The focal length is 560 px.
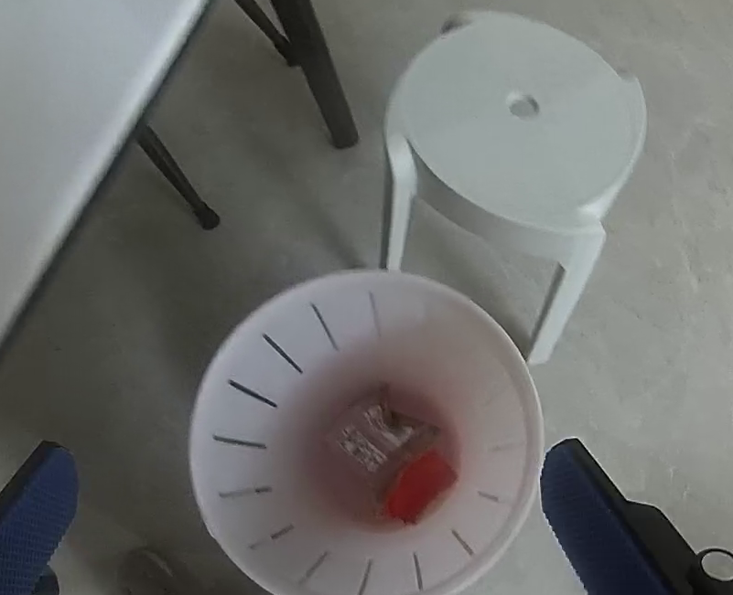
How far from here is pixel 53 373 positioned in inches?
39.40

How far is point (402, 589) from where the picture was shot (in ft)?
1.263

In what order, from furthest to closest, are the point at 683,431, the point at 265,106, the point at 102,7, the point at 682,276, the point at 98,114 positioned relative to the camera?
the point at 265,106, the point at 682,276, the point at 683,431, the point at 102,7, the point at 98,114

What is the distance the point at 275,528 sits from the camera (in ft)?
1.509

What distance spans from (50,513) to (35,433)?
1.081m

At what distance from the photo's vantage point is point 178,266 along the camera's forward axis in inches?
41.14

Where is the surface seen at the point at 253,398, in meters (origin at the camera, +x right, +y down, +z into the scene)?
(-0.098, 0.089, 0.484)

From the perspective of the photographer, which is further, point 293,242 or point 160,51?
point 293,242

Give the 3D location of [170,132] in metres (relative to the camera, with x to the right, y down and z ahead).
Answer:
(-0.426, -0.366, 1.153)

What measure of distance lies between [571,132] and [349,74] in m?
0.710

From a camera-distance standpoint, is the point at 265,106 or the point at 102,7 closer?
the point at 102,7

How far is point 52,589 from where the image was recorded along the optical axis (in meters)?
0.830

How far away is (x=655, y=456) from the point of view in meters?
0.852

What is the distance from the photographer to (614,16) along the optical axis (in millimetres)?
1156

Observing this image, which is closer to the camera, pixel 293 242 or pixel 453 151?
pixel 453 151

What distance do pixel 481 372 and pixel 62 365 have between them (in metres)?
0.888

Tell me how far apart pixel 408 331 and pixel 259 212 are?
0.645 metres

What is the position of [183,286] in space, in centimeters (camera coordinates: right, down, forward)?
(-34.5, -2.0, 103.1)

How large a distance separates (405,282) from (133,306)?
0.764 m

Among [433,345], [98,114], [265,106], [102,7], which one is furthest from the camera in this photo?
[265,106]

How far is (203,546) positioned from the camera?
87.5cm

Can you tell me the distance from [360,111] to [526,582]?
93.9 centimetres

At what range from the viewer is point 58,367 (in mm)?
1003
